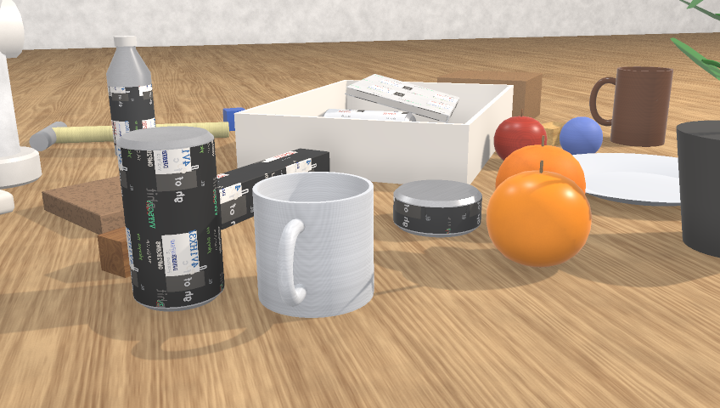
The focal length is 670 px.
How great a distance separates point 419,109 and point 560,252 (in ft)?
1.363

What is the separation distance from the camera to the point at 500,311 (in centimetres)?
47.3

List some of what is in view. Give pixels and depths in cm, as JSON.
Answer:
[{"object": "book", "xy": [405, 97], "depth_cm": 94.4}, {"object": "ball", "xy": [581, 136], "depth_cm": 89.9}, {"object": "mug", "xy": [319, 246], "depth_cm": 45.1}, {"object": "can", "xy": [437, 208], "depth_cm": 61.1}]

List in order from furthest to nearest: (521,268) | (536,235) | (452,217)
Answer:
(452,217)
(521,268)
(536,235)

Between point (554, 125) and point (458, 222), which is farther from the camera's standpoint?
point (554, 125)

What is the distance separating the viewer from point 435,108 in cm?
91.7

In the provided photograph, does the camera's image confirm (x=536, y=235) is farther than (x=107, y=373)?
Yes

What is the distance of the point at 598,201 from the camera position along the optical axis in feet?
2.392

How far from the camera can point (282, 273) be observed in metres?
0.419

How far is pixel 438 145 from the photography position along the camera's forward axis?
779mm

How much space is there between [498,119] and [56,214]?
60.9 cm

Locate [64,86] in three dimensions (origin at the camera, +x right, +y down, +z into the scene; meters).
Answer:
(-0.793, -0.315, 1.808)

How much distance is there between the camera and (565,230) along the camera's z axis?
51.1cm

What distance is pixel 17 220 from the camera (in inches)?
26.87

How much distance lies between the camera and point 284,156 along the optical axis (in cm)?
77.2

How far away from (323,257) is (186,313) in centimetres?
10.8

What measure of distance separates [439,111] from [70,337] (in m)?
0.581

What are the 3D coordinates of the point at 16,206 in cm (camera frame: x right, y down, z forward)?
(-37.1, 0.3, 72.9)
